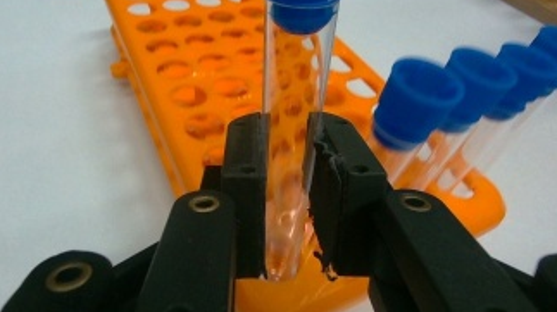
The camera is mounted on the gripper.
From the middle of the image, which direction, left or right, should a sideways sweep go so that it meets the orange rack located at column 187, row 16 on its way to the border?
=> Left.
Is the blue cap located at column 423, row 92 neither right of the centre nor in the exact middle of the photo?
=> No.
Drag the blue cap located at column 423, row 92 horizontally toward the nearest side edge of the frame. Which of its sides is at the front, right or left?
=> Right.
